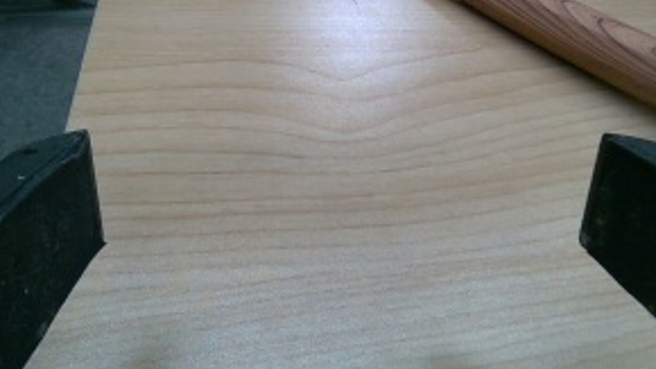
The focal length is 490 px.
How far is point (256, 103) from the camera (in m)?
0.17
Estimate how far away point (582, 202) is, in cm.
14.4
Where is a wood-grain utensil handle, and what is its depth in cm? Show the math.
Location: (620, 55)
Endpoints: (558, 55), (583, 5)
Apparent size = √((583 - 558)² + (55 - 5)²) = 56 px
Real size ≈ 2.0 cm
Depth = focal length × real size / apparent size = 490 × 2.0 / 56 = 17.5 cm
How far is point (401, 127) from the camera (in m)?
0.16
